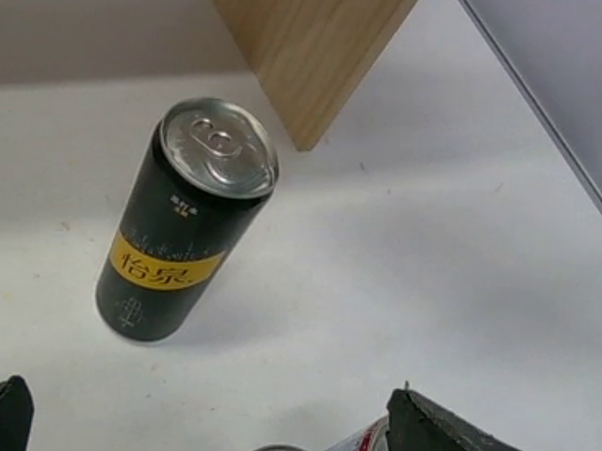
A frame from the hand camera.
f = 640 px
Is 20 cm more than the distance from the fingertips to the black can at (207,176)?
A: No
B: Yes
B

